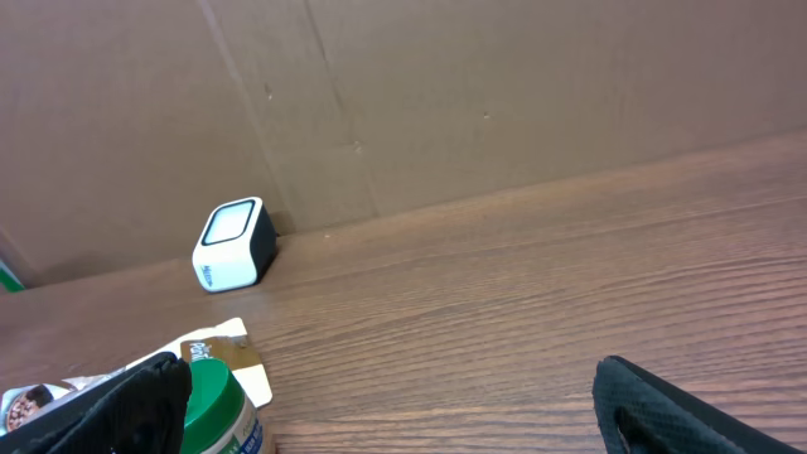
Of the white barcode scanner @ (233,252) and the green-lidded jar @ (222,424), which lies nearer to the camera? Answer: Should be the green-lidded jar.
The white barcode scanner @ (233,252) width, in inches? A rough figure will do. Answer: About 5 in.
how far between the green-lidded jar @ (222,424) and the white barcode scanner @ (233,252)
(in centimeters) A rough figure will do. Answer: Close to 33 cm.
